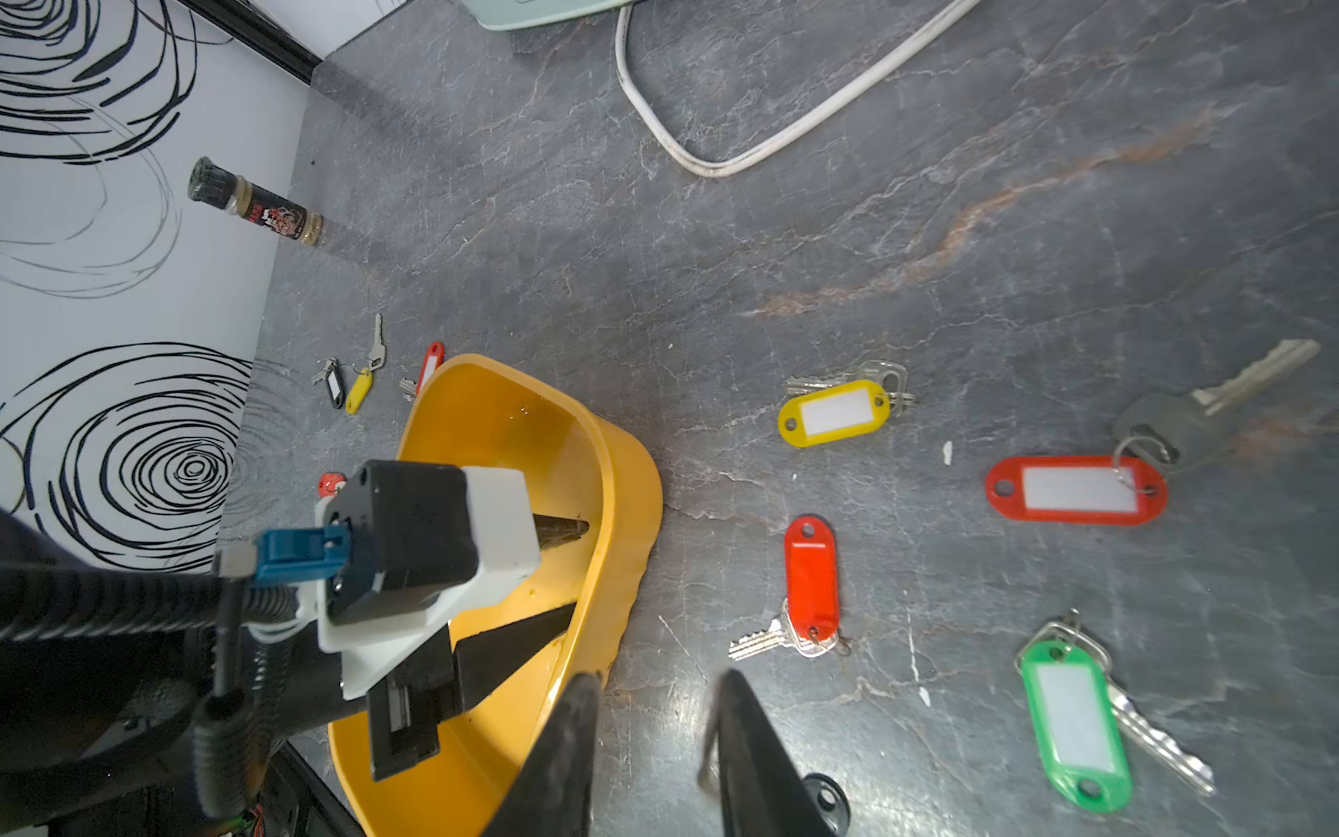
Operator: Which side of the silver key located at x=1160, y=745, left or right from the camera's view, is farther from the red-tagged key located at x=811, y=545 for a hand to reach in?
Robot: Right.
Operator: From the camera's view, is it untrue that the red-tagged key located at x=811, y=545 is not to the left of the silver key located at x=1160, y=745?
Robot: Yes.
